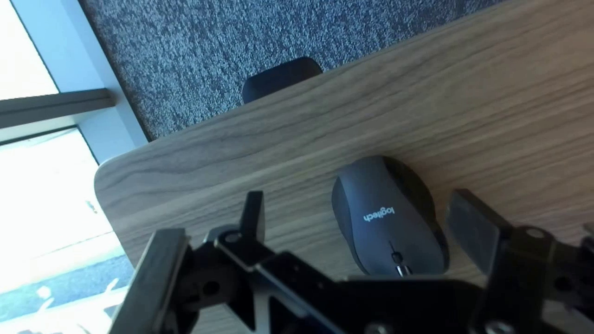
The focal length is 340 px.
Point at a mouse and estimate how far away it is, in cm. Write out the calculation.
Position in the image: (380, 222)
Edges: (343, 234), (434, 205)
Size in pixels = √((434 − 343)² + (234 − 205)²) = 96 px
Actual size ≈ 6.7 cm
Depth = focal length × actual size / size in pixels = 340 × 6.7 / 96 = 23.7 cm
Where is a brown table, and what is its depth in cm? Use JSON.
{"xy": [510, 106], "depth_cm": 22.7}
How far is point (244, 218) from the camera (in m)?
0.129
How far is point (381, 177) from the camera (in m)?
0.231
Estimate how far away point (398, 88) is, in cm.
23.6
